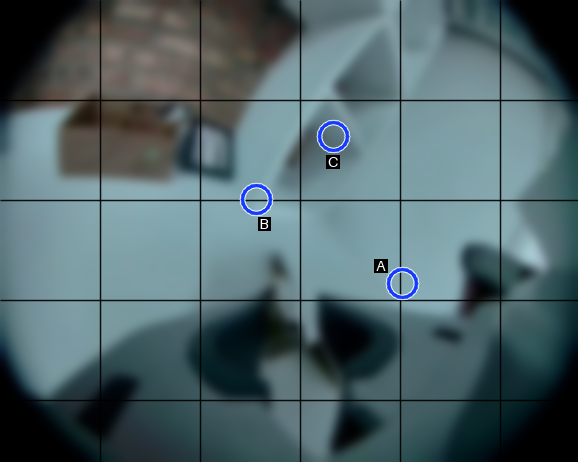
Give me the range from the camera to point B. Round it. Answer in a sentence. The distance between the lens and point B is 25 cm.
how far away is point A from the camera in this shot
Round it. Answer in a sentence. The camera sees point A at a depth of 40 cm.
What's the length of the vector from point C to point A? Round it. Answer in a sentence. The direct distance between point C and point A works out to 56 cm.
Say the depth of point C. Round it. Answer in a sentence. From where the picture was taken, point C is about 37 cm away.
